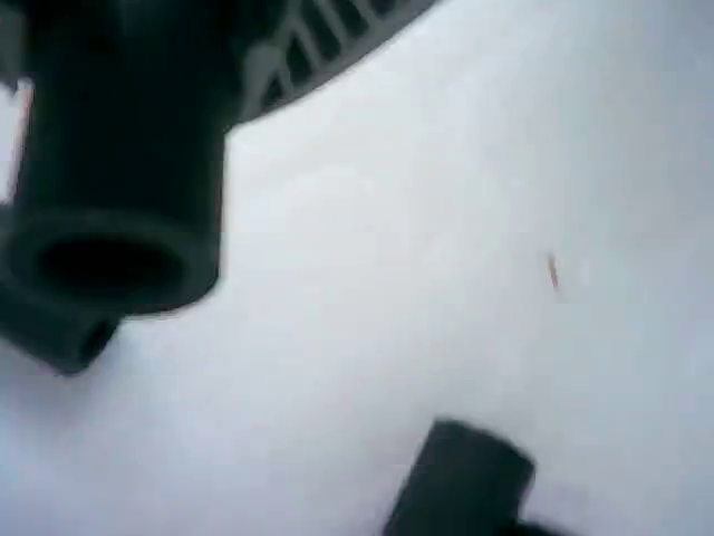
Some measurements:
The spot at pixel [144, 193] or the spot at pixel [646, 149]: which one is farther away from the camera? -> The spot at pixel [646, 149] is the more distant one.
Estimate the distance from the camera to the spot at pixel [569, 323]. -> 0.237 meters from the camera.
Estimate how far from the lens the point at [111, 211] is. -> About 0.058 meters from the camera.
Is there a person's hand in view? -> No, no hand is visible.
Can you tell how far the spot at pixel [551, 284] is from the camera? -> It's 0.231 meters away.
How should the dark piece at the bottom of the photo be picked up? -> Grip it gently across its two straight sides.
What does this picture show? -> A blurry view of several dark tube-like parts, and a grey slotted piece at the top, over a plain white surface with a tiny reddish-brown mark.
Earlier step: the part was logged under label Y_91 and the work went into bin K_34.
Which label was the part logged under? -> Y_91
